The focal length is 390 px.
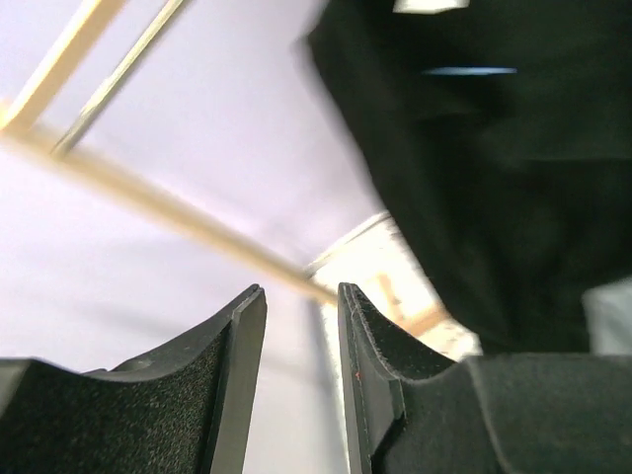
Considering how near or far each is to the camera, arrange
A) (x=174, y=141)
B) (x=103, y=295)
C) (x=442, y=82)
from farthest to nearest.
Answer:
(x=174, y=141), (x=103, y=295), (x=442, y=82)

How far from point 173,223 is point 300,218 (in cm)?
45.6

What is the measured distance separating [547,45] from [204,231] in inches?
12.30

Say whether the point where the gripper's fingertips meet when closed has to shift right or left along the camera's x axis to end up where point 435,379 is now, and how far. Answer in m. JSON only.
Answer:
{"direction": "right", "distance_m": 0.019}

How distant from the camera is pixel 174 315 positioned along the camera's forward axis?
53.9cm

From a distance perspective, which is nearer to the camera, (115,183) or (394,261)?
(115,183)

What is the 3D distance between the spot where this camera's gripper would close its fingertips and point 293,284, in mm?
318

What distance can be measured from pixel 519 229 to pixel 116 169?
438 mm

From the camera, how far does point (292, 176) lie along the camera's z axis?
0.725m

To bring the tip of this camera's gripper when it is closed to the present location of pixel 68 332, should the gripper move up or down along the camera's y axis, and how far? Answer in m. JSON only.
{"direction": "down", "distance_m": 0.080}

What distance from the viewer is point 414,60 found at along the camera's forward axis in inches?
12.80

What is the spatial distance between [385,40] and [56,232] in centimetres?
44.2

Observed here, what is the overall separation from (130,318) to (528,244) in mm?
503

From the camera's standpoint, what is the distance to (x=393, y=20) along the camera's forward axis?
0.308m

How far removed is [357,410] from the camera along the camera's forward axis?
7.6cm

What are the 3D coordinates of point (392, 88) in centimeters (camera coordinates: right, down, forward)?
(6.3, -13.2, 33.2)

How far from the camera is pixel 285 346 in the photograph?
2.297 feet

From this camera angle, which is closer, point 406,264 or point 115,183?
point 115,183

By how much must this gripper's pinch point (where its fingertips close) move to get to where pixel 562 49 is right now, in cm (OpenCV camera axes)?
(13.9, -12.3, 5.9)

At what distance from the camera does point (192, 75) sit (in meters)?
0.557

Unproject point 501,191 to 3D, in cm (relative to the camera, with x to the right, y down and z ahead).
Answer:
(20.3, -5.7, 43.0)

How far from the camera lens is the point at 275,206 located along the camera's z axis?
0.776 metres

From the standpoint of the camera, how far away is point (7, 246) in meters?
0.425

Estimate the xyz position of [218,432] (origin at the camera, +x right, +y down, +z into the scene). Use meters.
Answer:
(-0.020, 0.038, 0.076)

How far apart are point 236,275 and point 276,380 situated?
19.3 centimetres

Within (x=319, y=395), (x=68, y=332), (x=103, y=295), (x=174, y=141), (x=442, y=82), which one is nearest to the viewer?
(x=442, y=82)

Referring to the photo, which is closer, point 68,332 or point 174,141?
point 68,332
